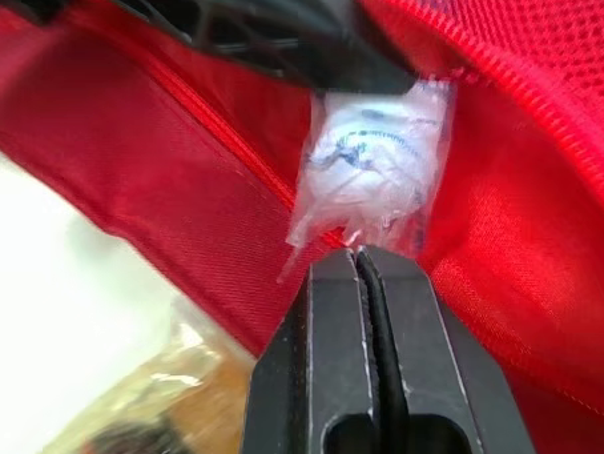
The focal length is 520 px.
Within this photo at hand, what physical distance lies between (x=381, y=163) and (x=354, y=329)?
0.136ft

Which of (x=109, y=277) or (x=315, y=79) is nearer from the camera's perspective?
(x=315, y=79)

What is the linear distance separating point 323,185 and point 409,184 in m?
0.016

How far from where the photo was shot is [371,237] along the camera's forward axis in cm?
10.6

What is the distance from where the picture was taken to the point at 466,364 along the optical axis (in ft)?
0.207

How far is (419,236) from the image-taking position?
110 mm

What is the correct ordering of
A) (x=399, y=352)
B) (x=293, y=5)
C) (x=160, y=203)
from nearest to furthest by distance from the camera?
(x=399, y=352) < (x=293, y=5) < (x=160, y=203)

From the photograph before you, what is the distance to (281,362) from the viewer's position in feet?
0.215

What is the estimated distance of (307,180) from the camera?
0.105 meters

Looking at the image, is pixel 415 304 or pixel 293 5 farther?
pixel 293 5

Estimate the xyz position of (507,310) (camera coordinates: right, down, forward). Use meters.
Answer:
(0.042, 0.017, 0.107)

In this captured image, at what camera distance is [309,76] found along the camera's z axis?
0.335 ft

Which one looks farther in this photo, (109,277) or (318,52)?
(109,277)

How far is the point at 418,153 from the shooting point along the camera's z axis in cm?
10.2

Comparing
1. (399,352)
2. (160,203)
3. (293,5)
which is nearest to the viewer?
(399,352)

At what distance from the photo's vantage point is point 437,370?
0.061m

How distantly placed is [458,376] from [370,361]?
0.034ft

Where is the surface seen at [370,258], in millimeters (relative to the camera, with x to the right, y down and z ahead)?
(11, 5, 84)

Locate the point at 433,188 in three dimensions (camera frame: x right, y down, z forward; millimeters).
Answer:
(27, -8, 106)

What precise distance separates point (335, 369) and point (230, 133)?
3.28 inches

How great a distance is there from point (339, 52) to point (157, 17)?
0.041 metres

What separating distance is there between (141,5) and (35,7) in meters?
0.034

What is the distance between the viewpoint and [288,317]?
0.073m
